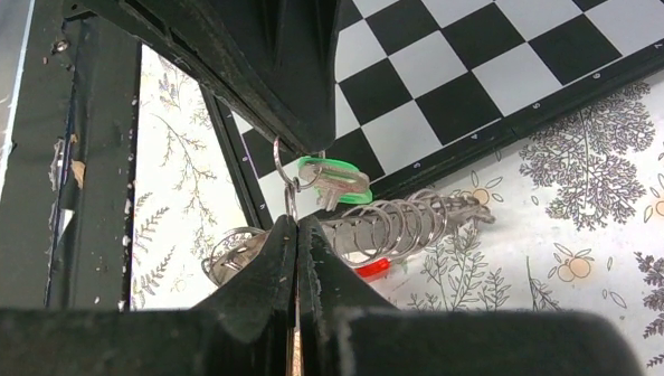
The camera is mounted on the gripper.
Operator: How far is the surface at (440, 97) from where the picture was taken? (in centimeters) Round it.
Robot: 29 centimeters, roughly.
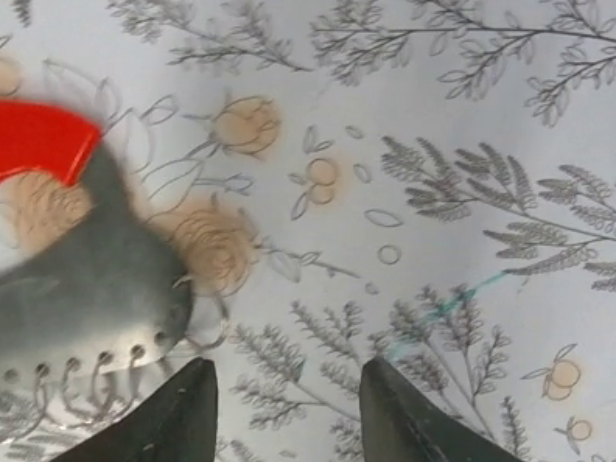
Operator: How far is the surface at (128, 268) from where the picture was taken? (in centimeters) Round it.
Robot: 20 centimeters, roughly.
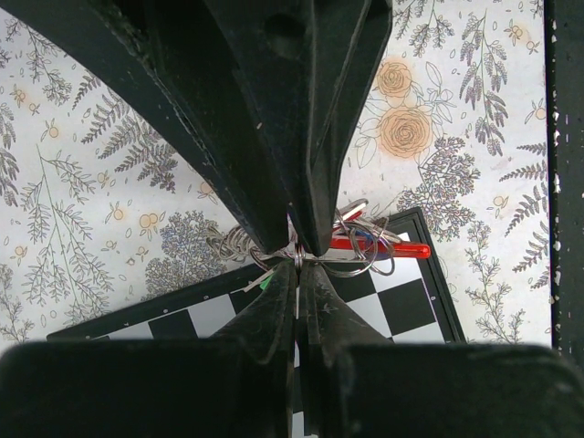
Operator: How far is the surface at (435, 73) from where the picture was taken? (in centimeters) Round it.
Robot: 30 centimeters, roughly.
